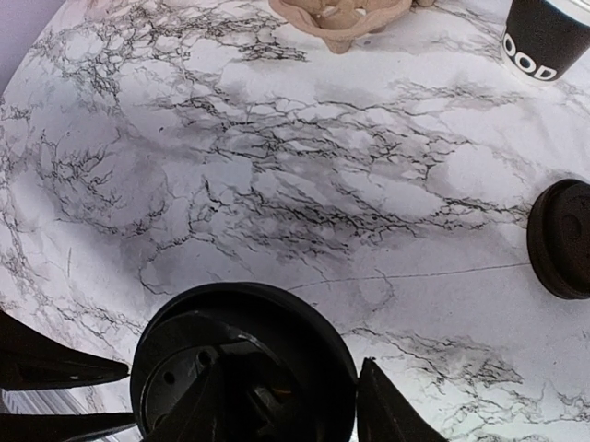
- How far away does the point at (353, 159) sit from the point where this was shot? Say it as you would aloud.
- twenty-two centimetres
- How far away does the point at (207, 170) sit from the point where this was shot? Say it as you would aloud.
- twenty-five centimetres
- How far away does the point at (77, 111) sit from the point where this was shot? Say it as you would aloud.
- thirty-one centimetres
